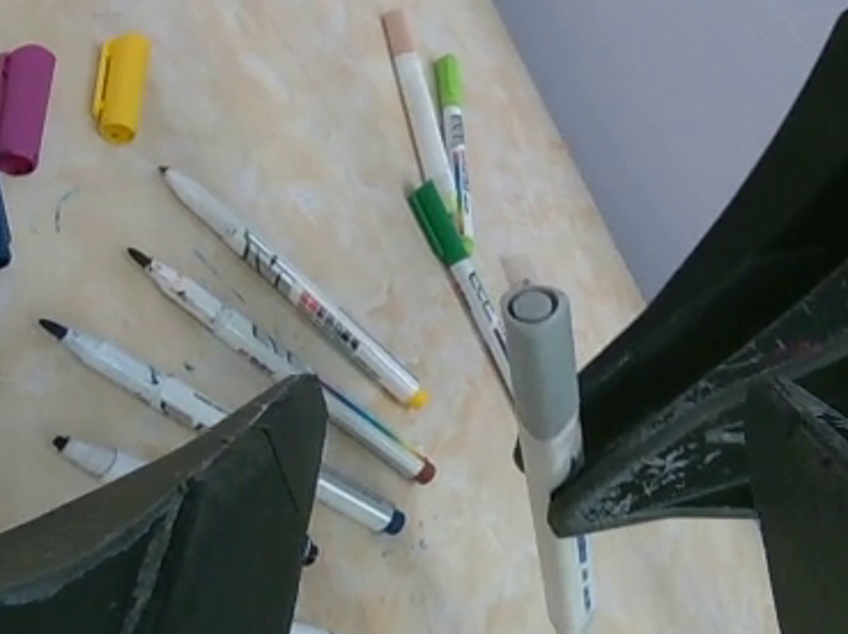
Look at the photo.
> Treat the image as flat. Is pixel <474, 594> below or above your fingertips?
below
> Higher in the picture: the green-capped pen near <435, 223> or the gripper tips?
the green-capped pen near <435, 223>
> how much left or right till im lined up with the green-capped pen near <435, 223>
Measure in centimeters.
left: 4.8
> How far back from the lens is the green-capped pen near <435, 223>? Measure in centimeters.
42.3
